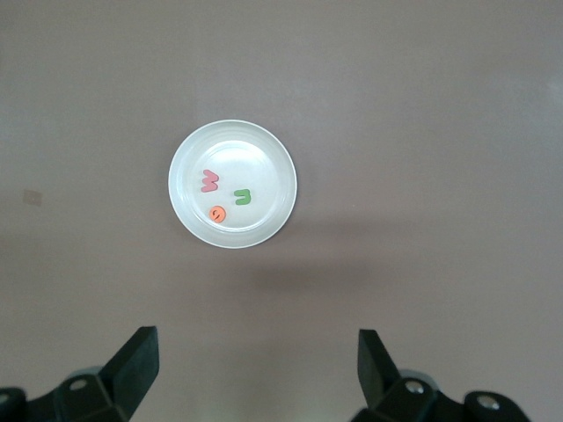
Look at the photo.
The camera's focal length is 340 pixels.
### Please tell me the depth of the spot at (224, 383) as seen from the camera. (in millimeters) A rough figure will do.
Looks like 592 mm.

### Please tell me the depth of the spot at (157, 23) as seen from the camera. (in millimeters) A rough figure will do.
Looks like 513 mm.

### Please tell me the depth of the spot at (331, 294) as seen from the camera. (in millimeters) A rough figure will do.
Looks like 565 mm.

